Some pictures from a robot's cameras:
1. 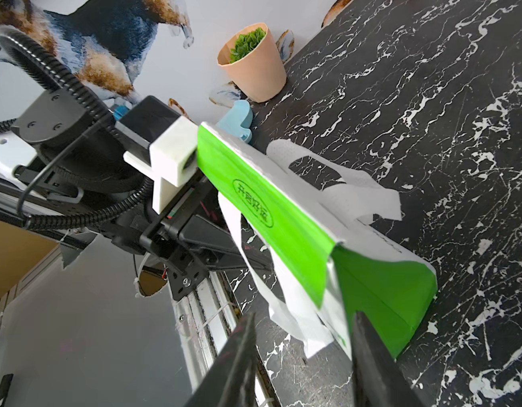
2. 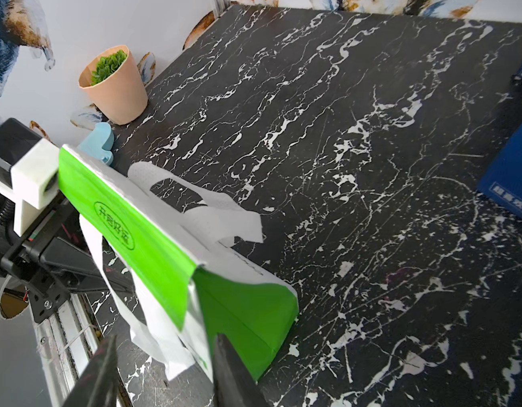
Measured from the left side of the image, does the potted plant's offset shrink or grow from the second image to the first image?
grow
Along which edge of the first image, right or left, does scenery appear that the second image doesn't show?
left
